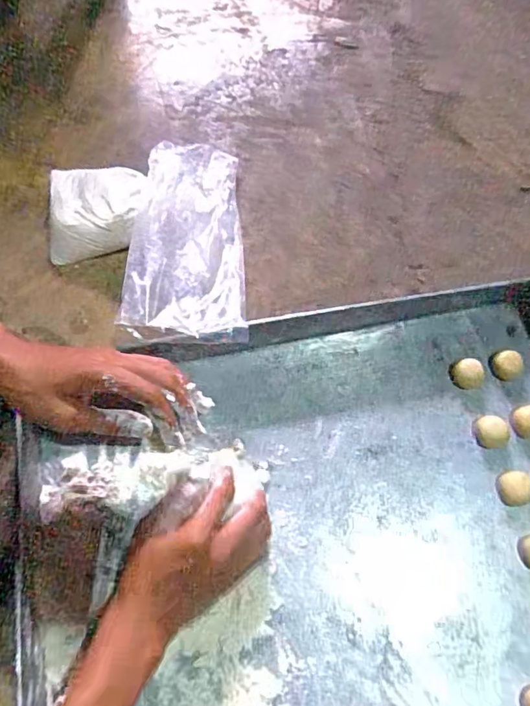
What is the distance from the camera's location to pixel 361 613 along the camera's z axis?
435 mm

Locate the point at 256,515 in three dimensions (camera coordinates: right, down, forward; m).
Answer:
(-0.007, 0.131, 0.415)

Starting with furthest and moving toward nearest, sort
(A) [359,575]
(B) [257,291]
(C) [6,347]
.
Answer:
(B) [257,291], (A) [359,575], (C) [6,347]

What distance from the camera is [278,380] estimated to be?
511mm

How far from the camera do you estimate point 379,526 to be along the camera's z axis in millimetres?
463

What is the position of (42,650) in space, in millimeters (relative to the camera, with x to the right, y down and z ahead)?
(-178, 238, 410)

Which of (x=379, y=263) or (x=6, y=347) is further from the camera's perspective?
(x=379, y=263)

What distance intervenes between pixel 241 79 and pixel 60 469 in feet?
1.663

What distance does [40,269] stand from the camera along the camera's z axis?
54.6 centimetres

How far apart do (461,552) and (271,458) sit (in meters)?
0.186

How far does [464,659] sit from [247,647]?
17.7 cm

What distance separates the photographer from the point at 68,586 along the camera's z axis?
1.429ft

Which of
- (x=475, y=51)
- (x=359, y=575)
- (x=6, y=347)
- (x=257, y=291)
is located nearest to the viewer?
(x=6, y=347)

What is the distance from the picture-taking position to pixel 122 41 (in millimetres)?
667

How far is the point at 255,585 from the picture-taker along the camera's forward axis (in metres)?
0.434

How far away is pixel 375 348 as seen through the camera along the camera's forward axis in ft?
1.687

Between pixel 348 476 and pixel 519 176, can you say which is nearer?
pixel 348 476

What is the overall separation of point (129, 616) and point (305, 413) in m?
0.230

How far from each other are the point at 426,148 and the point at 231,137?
0.229 m

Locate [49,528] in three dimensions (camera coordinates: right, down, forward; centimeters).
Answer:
(-18.8, 15.4, 44.9)

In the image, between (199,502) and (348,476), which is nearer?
(199,502)

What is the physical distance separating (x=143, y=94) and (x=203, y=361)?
1.159ft

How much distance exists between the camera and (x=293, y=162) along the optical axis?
60.2 cm
